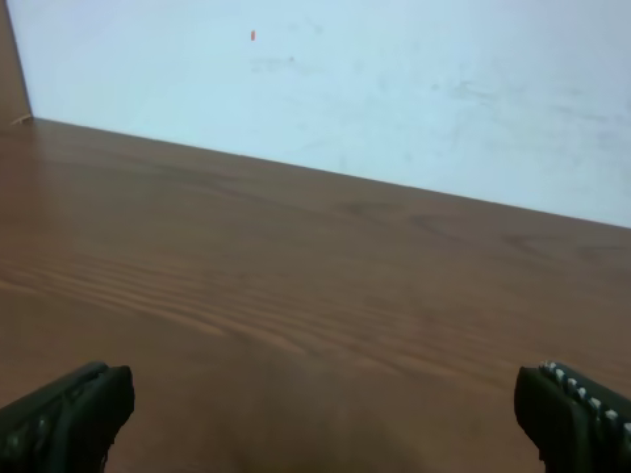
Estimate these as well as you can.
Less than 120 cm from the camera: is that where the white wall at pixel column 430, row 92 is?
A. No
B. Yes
B.
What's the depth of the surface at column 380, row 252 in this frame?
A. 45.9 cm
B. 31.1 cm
A.
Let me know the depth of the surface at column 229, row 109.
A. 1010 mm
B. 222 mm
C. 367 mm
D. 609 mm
D.
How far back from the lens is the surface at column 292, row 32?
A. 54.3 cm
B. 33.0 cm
A.
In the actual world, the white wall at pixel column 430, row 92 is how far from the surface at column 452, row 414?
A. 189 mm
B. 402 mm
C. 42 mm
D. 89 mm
B.
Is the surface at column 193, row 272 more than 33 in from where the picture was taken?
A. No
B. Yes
A.
